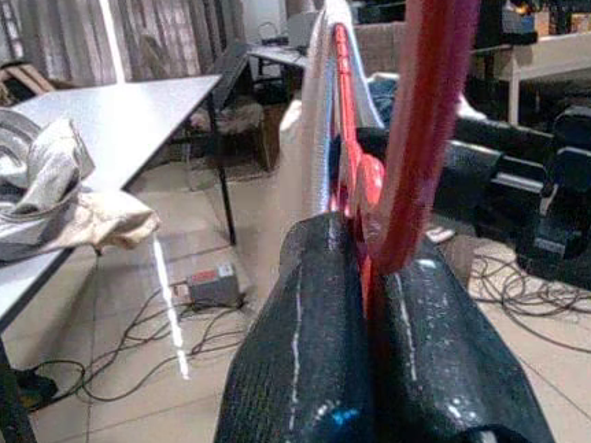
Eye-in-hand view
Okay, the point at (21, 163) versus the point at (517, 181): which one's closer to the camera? point at (517, 181)
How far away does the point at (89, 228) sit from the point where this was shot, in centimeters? 77.7
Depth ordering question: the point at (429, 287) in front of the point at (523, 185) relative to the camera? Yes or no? yes
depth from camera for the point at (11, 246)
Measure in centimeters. 70.6
